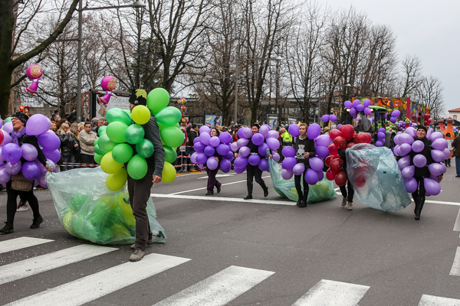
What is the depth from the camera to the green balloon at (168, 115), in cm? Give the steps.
Opposite edges: (154, 115), (181, 115)
Physical size parallel to the image plane ≈ 34.8 cm
Size in the image = 181 - 154 = 27 px
Focal length ≈ 450 px
Depth = focal length × physical size / size in the image = 450 × 34.8 / 27 = 580.0 cm
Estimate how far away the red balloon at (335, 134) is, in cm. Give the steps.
Opposite edges: (330, 138), (340, 130)
Physical size parallel to the image plane ≈ 26.1 cm
Size in the image = √((340 - 330)² + (138 - 130)²) = 13 px
Depth = focal length × physical size / size in the image = 450 × 26.1 / 13 = 903.5 cm
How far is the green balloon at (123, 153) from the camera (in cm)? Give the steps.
Opposite edges: (111, 153), (133, 153)
Physical size parallel to the image plane ≈ 26.1 cm
Size in the image = 133 - 111 = 22 px
Depth = focal length × physical size / size in the image = 450 × 26.1 / 22 = 533.9 cm
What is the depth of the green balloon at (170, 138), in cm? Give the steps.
Opposite edges: (160, 136), (184, 136)
Physical size parallel to the image plane ≈ 30.9 cm
Size in the image = 184 - 160 = 24 px
Depth = focal length × physical size / size in the image = 450 × 30.9 / 24 = 579.4 cm
